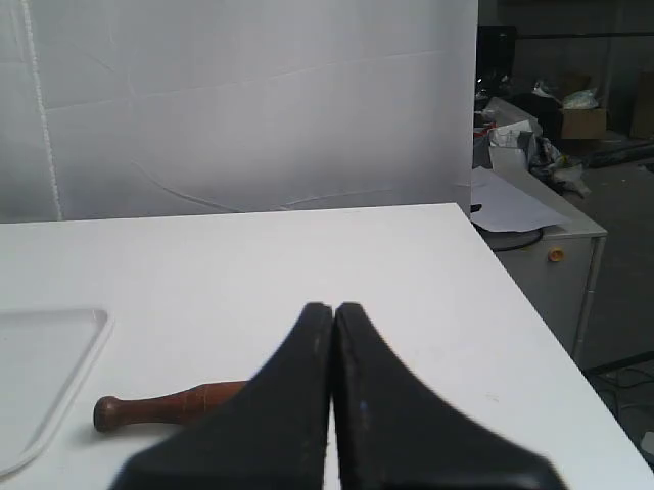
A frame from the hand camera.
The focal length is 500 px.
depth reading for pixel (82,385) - 40.9 centimetres
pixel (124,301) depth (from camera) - 52.1 centimetres
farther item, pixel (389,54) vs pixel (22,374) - Pixel (389,54)
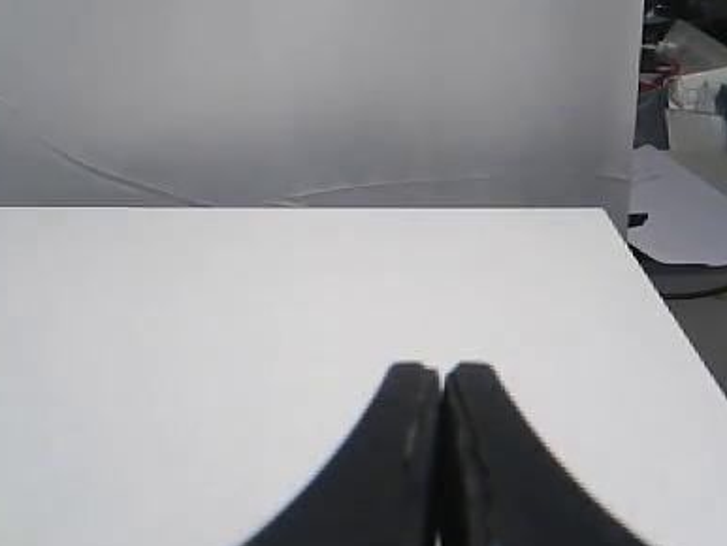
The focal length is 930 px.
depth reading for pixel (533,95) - 78.8 centimetres
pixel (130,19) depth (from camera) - 75.5 centimetres
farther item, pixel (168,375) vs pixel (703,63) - Pixel (703,63)
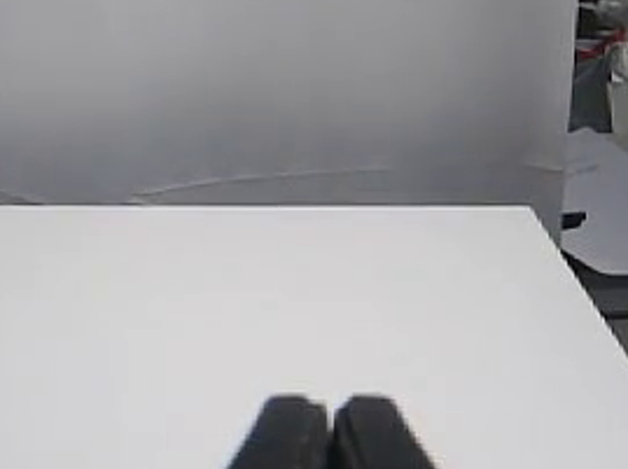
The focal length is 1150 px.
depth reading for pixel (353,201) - 83.4 centimetres
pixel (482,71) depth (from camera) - 80.7 centimetres
